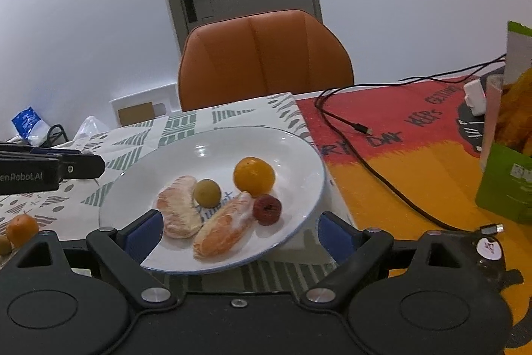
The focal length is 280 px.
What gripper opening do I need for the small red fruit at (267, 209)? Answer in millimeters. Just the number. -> 23
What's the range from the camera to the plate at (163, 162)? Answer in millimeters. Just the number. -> 317
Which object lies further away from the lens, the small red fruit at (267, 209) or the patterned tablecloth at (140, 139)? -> patterned tablecloth
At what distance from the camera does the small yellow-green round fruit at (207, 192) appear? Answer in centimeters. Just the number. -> 25.6
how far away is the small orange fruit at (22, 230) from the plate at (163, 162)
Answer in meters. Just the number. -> 0.195
